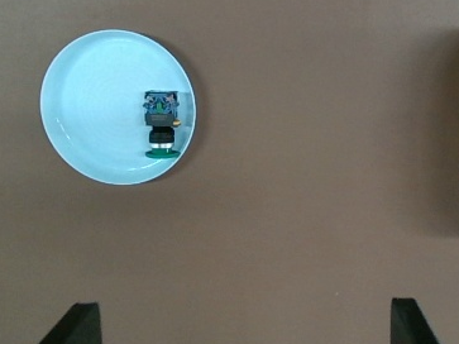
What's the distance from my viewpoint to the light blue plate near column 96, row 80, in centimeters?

Its depth is about 58.5cm.

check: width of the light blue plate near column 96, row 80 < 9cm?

No.

